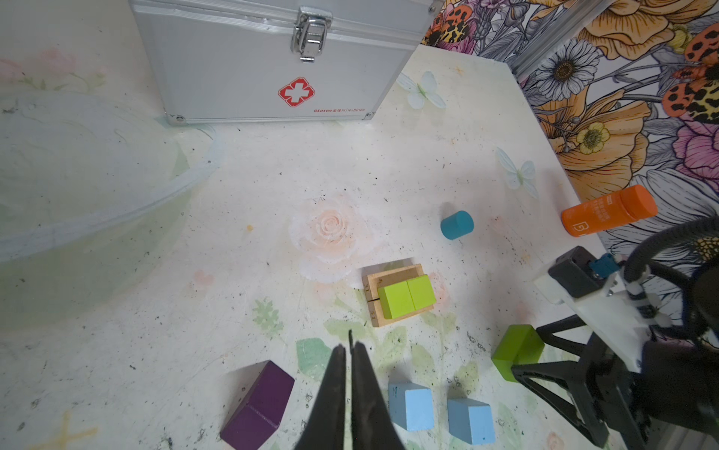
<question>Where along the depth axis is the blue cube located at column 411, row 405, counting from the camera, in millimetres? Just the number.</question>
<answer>229</answer>
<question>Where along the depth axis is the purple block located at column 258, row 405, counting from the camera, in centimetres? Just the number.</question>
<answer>18.7</answer>
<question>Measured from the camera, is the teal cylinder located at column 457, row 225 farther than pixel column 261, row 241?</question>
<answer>yes</answer>
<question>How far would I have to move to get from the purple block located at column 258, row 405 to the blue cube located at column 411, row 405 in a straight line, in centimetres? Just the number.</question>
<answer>13.3</answer>
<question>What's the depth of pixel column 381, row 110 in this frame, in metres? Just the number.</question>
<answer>0.393</answer>
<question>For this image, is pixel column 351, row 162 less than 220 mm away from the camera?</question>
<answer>no</answer>
